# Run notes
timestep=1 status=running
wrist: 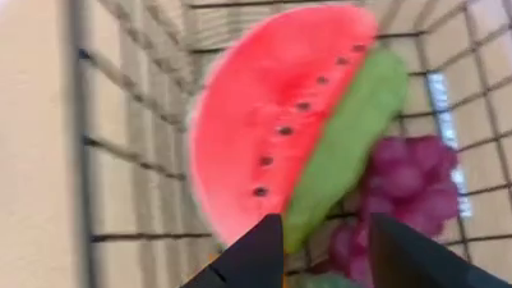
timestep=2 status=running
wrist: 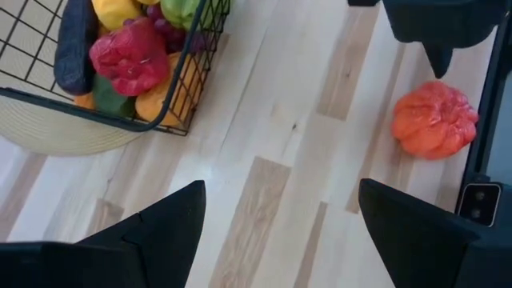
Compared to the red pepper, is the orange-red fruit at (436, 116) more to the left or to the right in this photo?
Right
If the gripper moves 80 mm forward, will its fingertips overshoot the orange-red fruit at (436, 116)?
No
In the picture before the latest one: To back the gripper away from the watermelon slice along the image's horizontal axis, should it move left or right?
Right
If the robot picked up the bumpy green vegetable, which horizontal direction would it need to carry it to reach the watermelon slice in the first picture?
Left
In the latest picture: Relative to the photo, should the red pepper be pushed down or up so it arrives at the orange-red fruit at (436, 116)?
Down
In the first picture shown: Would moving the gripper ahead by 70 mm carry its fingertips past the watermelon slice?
No
